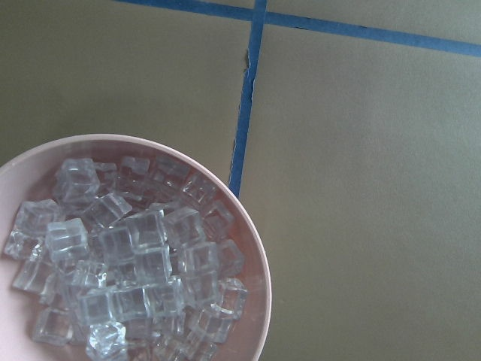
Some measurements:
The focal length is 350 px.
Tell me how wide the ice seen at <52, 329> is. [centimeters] 2.8 cm.
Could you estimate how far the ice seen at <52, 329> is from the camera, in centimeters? 26.4 cm.
